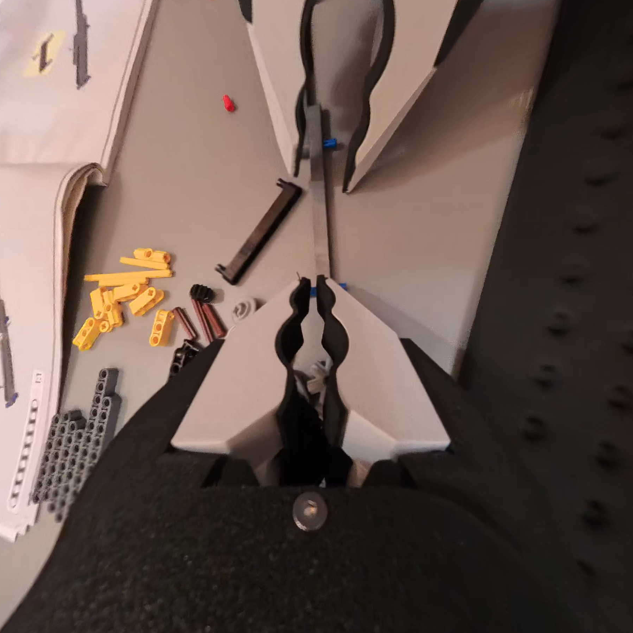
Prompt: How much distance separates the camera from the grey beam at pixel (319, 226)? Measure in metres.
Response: About 0.16 metres from the camera.

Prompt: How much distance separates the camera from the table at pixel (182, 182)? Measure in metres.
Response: About 0.20 metres from the camera.

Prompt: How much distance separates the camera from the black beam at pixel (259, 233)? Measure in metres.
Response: About 0.17 metres from the camera.

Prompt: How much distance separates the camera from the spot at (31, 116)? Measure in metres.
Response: About 0.24 metres from the camera.

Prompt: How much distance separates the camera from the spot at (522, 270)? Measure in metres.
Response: About 0.12 metres from the camera.

